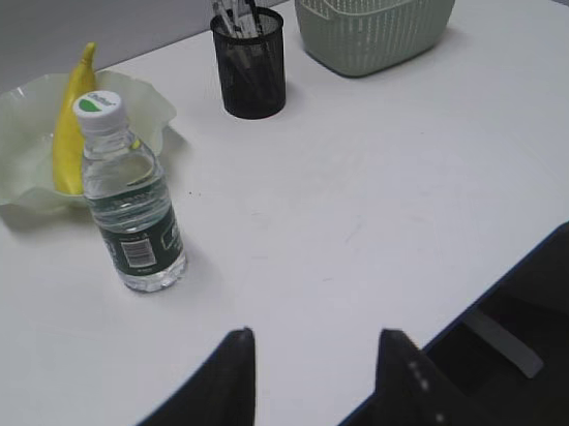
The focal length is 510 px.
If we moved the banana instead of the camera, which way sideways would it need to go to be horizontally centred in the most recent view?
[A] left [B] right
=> B
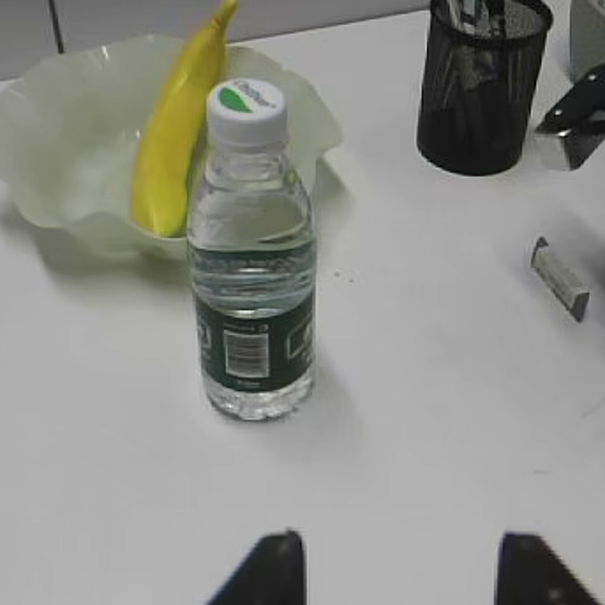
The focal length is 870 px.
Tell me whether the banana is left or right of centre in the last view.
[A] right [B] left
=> B
